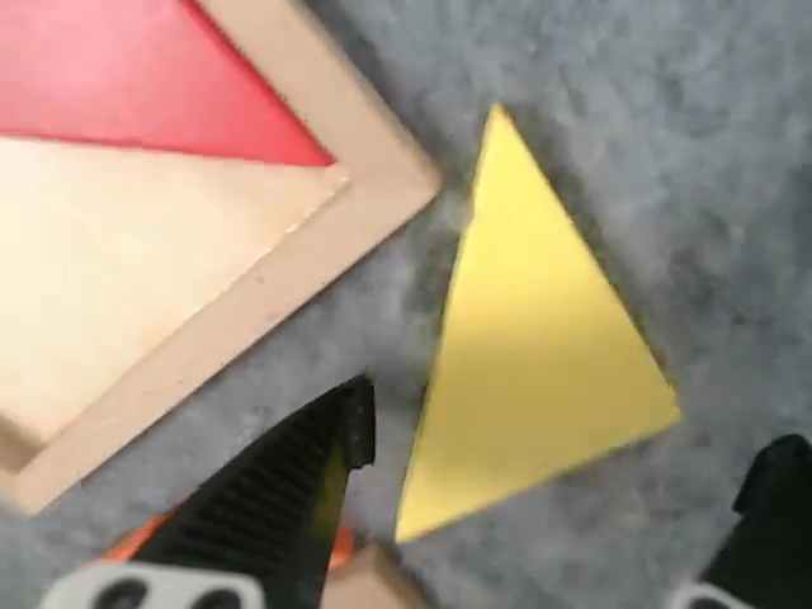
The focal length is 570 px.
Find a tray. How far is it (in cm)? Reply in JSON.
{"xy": [254, 305], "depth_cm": 10.0}
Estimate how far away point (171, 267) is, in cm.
10.6
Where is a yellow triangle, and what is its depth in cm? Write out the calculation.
Position in the image: (533, 368)
Opposite edges: (444, 322), (660, 371)
Apparent span = sqrt((660 - 444)**2 + (371 - 322)**2) = 221 px
Actual span ~ 4.1 cm
Depth = focal length * actual span / apparent span = 570 * 4.1 / 221 = 10.6 cm
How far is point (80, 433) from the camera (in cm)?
11.6
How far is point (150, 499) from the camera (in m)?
0.137
